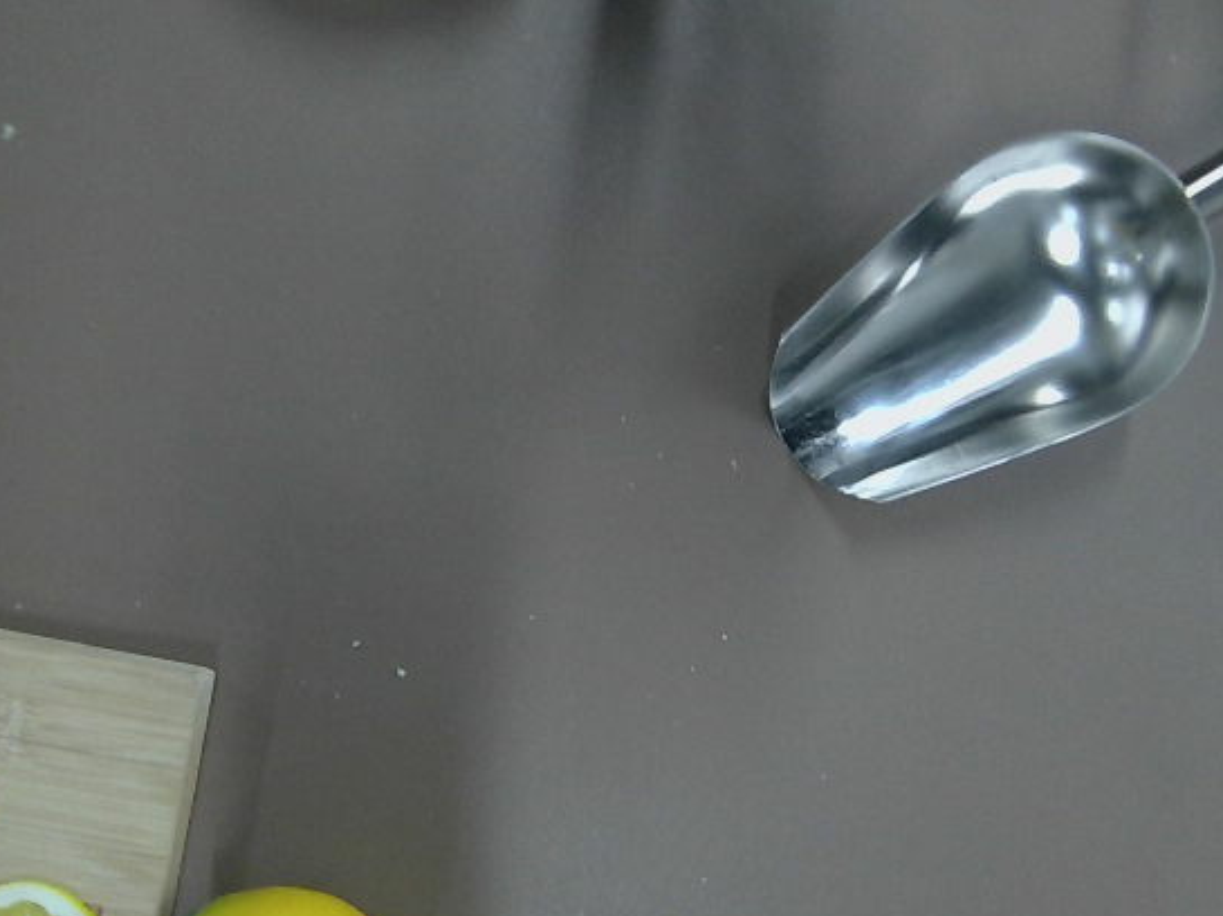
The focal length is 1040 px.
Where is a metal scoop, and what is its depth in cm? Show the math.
Location: (999, 324)
Endpoints: (991, 155), (1101, 425)
Apparent span = √((1101 − 991)² + (425 − 155)²) = 292 px
Real span ≈ 10.1 cm
Distance = focal length × real span ÷ apparent span = 1040 × 10.1 ÷ 292 = 36.0 cm
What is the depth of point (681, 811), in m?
0.383
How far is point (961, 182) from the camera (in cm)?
36.0
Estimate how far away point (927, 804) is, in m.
0.384
